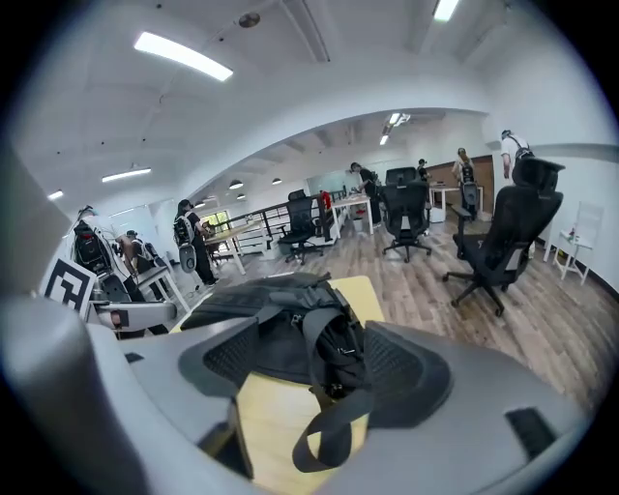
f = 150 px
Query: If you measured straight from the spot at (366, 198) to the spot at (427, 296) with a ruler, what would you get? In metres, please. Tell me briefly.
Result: Roughly 2.34 meters in a straight line.
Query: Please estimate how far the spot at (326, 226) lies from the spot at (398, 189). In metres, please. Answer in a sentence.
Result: They're about 1.67 meters apart.
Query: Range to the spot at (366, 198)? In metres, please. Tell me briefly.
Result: Estimated at 2.90 meters.
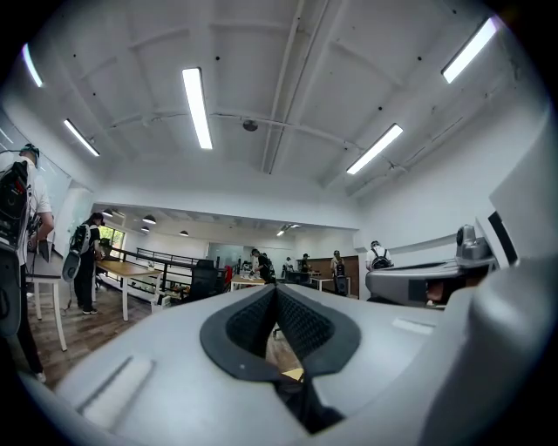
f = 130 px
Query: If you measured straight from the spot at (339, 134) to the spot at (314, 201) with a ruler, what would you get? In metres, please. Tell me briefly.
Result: Roughly 1.78 meters in a straight line.
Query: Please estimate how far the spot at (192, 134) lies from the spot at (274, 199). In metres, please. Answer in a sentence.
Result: They're about 2.53 meters apart.
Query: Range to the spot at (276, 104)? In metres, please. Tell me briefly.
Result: Estimated at 1.69 meters.
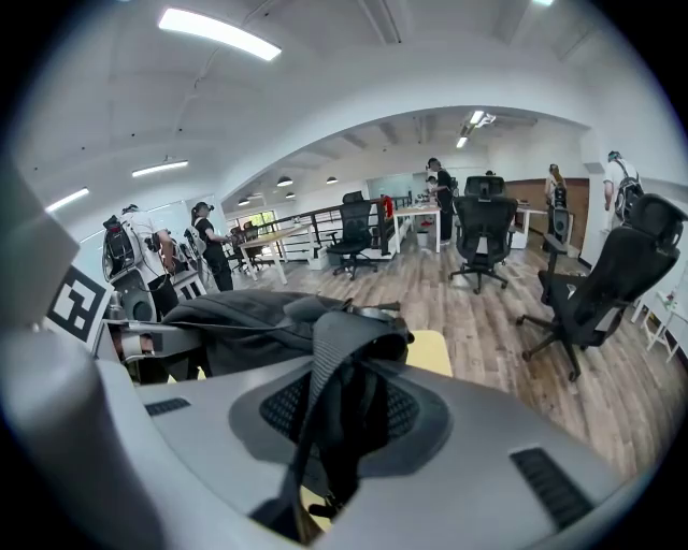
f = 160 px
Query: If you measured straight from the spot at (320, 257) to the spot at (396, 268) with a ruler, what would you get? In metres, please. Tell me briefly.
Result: Roughly 1.30 meters in a straight line.
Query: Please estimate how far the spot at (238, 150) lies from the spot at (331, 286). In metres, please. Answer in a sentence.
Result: They're about 4.02 meters apart.
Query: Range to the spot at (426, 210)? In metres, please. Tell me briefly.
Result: Estimated at 2.55 meters.
